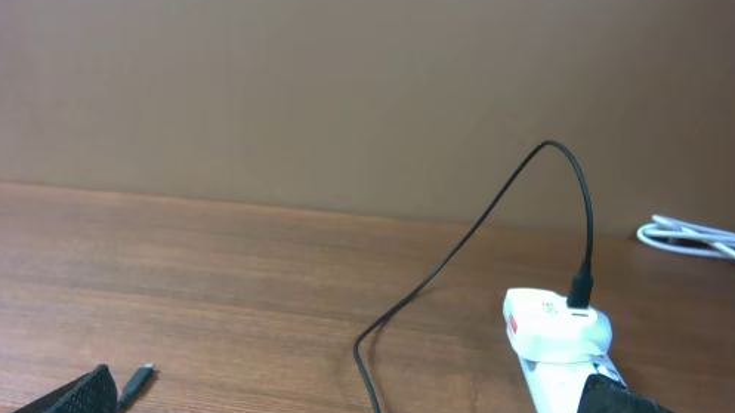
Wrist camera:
how far away is point (602, 154) from the camera in this shot -> About 58.1 cm
Which of the two, point (712, 117) or the plug near (139, 382), is further from the camera? -> Point (712, 117)
Quick one: the socket near (558, 398) or point (703, 123), which is farther out from the camera? -> Point (703, 123)
Quick one: depth of point (505, 40)? -> About 53.7 cm
Order point (698, 401) and point (734, 242) by distance to the camera: which is closest? -> Point (698, 401)
Check whether the distance from the camera to point (391, 370) is below 87 cm. -> Yes
Measure the straight-line distance from the socket near (558, 398) to the plug near (139, 382). -> About 29.0 cm
